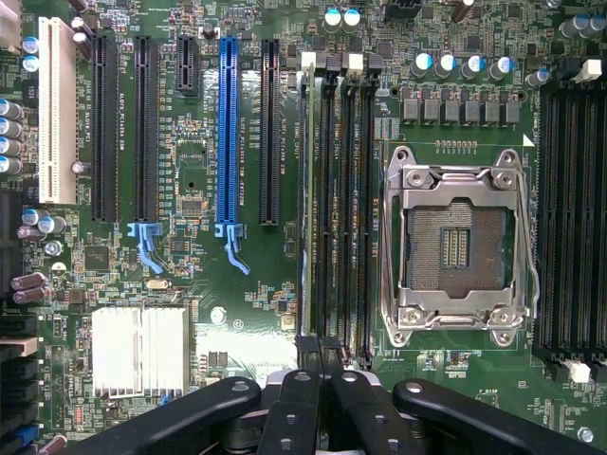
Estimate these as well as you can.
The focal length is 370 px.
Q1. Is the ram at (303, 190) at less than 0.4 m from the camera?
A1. yep

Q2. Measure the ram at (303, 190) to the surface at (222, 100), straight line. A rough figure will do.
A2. around 0.06 m

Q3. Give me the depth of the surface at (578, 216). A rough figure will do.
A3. around 0.19 m

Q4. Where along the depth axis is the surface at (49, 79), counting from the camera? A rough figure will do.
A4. around 0.17 m

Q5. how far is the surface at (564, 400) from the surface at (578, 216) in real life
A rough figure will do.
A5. around 0.10 m

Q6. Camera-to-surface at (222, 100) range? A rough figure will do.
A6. around 0.18 m

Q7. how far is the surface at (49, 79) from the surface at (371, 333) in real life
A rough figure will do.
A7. around 0.20 m

